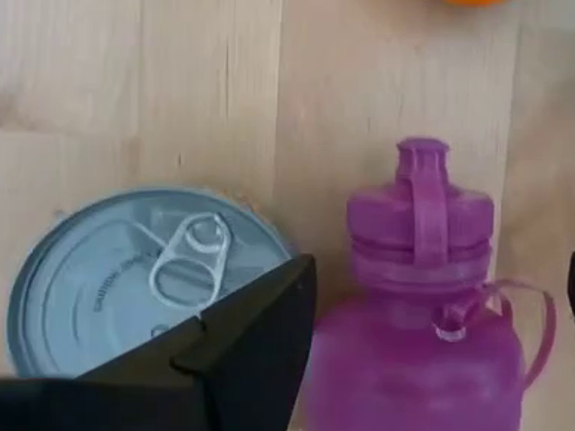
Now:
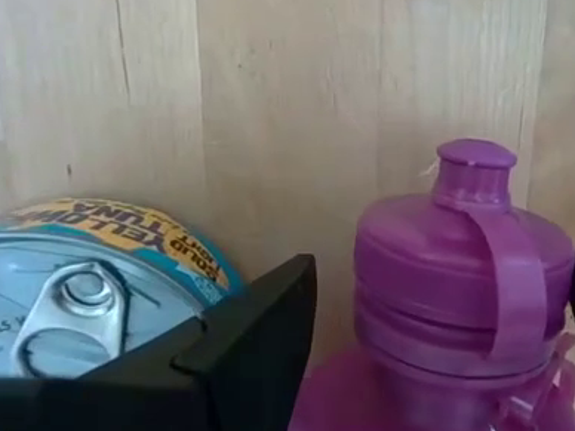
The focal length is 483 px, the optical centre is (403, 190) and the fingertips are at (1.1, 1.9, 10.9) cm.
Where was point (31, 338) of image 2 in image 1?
[164, 266]
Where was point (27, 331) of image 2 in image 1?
[162, 260]
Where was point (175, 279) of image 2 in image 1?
[267, 227]
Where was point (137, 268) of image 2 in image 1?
[242, 218]
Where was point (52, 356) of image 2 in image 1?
[176, 281]
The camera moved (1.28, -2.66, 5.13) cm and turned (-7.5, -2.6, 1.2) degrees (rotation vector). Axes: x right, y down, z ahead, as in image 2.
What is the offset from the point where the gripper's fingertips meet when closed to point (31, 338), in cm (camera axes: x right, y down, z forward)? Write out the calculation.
Same point in image 1: (164, 266)
Lens distortion: small
Without the rotation = (164, 266) rotated by (7.5, 2.6, -1.2) degrees = (194, 206)
Parallax in x = 194 − 31 = 163 px
Pixels from centre = 194 − 403 = -209 px
Depth = (focal length × move right − pixels from centre × move ahead) ÷ parallax = (483 × 1.28 − (-209) × 5.13) ÷ 163 = (618.24 − (-1072.17)) ÷ 163 = 1690.41 ÷ 163 = 10.4 cm
Right of the camera = (x − centre x) × depth ÷ focal length = (31 − 403) × 10.4 ÷ 483 = -8.0 cm
Down from the camera = (y − centre y) × depth ÷ focal length = (338 − 190) × 10.4 ÷ 483 = 3.2 cm
From the fingertips = (right, down, depth) − fingertips = (-8.0, 3.2, 10.4) − (1.1, 1.9, 10.9) = (-9.1, 1.3, -0.5) cm
Between the fingers? no
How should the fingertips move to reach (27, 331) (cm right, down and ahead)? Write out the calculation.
Same point in image 1: (162, 260)
Lens distortion: small
Without the rotation = (162, 260) rotated by (7.5, 2.6, -1.2) degrees = (192, 200)
Parallax in x = 192 − 27 = 165 px
Pixels from centre = 192 − 403 = -211 px
Depth = (focal length × move right − pixels from centre × move ahead) ÷ parallax = (483 × 1.28 − (-211) × 5.13) ÷ 165 = (618.24 − (-1082.43)) ÷ 165 = 1700.67 ÷ 165 = 10.3 cm
Right of the camera = (x − centre x) × depth ÷ focal length = (27 − 403) × 10.3 ÷ 483 = -8.0 cm
Down from the camera = (y − centre y) × depth ÷ focal length = (331 − 190) × 10.3 ÷ 483 = 3.0 cm
From the fingertips = (right, down, depth) − fingertips = (-8.0, 3.0, 10.3) − (1.1, 1.9, 10.9) = (-9.1, 1.1, -0.6) cm
Between the fingers? no
